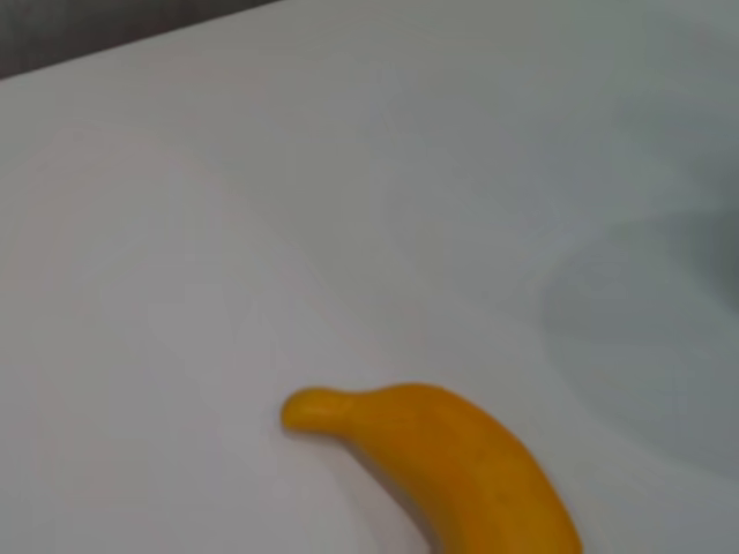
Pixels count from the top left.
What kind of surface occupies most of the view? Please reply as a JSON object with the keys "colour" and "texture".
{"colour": "pale grey or white", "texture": "smooth and plain"}
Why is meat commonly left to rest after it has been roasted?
Resting allows the juices to redistribute, so that less liquid is lost when the meat is carved.
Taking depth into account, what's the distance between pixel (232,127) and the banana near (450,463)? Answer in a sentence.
My estimate is 22.1 centimetres.
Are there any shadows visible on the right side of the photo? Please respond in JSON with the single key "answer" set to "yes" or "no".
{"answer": "yes"}
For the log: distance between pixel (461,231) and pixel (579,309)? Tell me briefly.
Approximately 6.5 centimetres.
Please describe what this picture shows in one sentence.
The picture shows a yellow-orange banana, partly cut off by the bottom edge, lying on a plain pale surface with soft shadows to the right.
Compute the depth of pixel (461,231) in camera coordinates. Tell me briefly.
Somewhere near 32.9 centimetres.
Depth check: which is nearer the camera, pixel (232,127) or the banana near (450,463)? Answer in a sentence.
Pretty sure it's the banana near (450,463).
